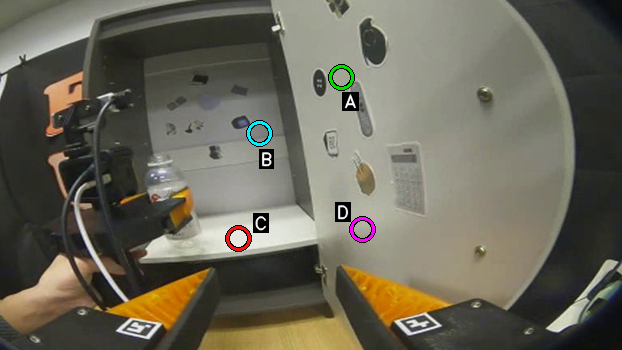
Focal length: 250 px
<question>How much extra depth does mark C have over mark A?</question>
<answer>Approx. 280 millimeters.</answer>
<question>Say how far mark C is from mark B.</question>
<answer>Approx. 381 millimeters.</answer>
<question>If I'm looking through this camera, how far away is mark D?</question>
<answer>Approx. 261 millimeters.</answer>
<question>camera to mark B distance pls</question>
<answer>Approx. 740 millimeters.</answer>
